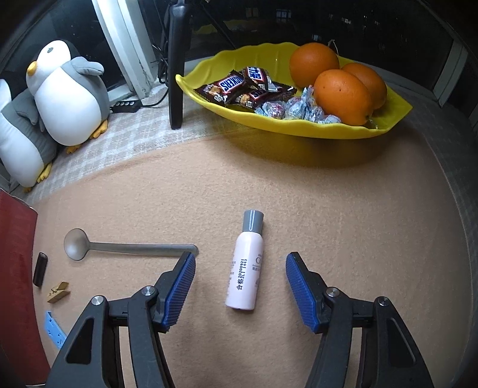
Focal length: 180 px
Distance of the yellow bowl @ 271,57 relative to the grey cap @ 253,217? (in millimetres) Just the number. 256
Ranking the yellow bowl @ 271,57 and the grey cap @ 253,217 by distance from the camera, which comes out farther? yellow bowl
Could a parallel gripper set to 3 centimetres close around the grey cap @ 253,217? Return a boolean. True
